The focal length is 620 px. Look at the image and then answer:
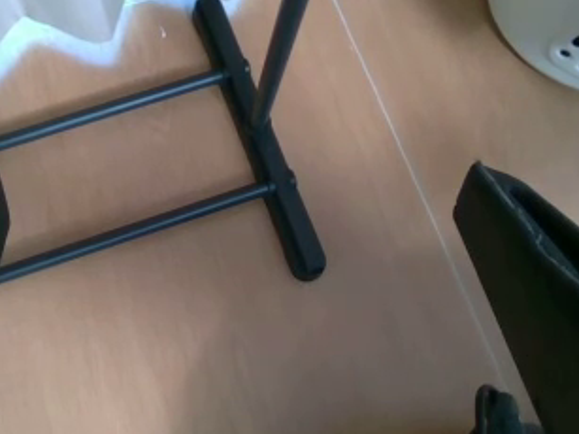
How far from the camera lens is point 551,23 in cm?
81.1

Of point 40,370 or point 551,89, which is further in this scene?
point 551,89

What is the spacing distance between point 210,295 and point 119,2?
391 millimetres

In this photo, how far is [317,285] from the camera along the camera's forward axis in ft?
2.520

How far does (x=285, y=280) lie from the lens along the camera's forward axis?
764 mm

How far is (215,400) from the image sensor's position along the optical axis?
2.340 feet

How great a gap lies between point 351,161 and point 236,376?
0.310 m

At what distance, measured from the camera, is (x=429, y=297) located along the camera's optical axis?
0.788 m

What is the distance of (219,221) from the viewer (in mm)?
770

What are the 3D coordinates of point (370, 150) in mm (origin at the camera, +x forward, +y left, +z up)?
(831, -102, 88)

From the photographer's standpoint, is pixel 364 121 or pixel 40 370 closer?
pixel 40 370

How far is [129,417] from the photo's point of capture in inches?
27.27

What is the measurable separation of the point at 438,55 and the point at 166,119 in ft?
1.266

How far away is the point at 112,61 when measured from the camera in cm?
81.3

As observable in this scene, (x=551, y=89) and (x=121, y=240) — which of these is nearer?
(x=121, y=240)

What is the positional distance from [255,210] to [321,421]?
26.2cm

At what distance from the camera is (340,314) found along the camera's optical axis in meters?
0.763

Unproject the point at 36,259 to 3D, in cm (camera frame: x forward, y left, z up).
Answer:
(70.9, 30.3, -5.1)

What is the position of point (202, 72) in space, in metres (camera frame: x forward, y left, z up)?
(0.823, 0.118, 0.195)

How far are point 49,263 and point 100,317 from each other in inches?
3.56

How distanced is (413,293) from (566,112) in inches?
13.46
